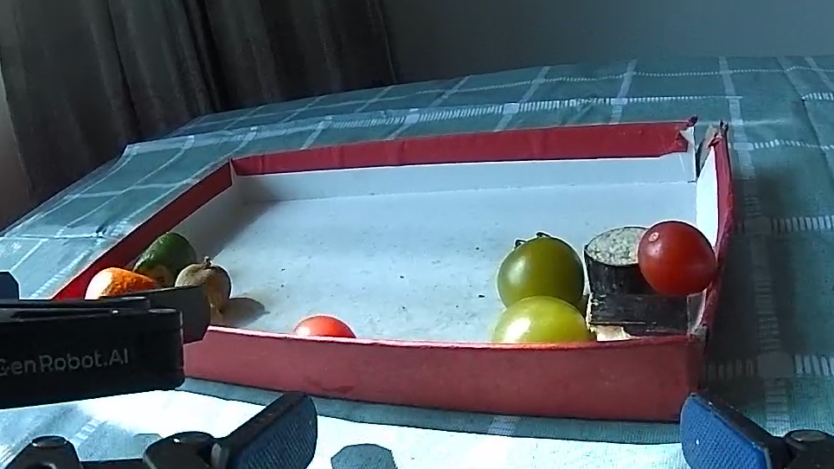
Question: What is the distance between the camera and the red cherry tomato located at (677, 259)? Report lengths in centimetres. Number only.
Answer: 20.5

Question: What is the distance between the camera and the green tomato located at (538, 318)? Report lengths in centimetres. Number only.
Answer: 20.7

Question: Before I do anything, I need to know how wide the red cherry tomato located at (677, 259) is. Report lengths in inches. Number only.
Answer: 1.0

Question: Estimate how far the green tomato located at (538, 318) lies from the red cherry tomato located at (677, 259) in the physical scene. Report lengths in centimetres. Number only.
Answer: 4.9

